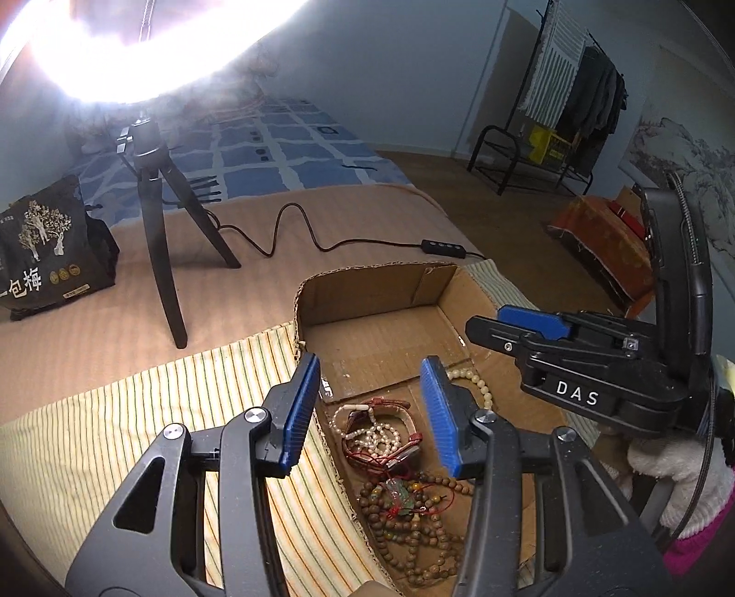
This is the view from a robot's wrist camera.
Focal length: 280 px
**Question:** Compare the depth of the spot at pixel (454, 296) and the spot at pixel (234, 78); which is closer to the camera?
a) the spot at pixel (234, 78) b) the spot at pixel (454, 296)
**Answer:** b) the spot at pixel (454, 296)

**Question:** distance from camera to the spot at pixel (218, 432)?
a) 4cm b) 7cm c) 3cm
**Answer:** b) 7cm

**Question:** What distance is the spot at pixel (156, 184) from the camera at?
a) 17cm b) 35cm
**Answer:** a) 17cm

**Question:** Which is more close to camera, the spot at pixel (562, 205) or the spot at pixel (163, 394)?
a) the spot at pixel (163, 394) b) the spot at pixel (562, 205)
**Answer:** a) the spot at pixel (163, 394)

